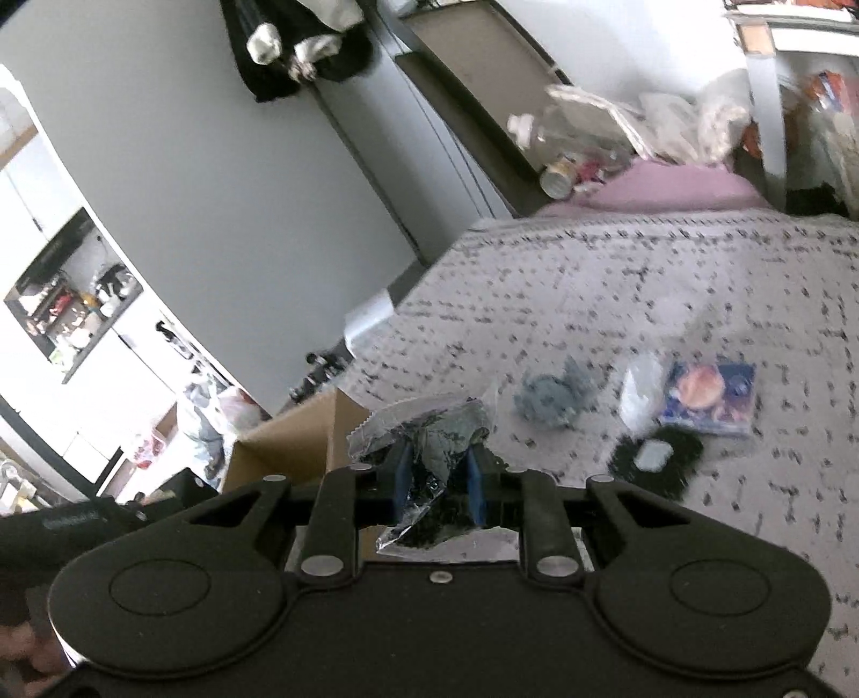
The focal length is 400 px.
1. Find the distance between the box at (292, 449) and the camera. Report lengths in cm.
Approximately 39.6 cm
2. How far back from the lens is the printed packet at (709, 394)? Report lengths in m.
Approximately 0.233 m
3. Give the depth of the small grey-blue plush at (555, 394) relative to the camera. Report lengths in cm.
Approximately 32.5 cm
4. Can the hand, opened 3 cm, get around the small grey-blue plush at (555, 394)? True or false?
False
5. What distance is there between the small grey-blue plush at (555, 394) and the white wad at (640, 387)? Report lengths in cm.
Approximately 8.2 cm
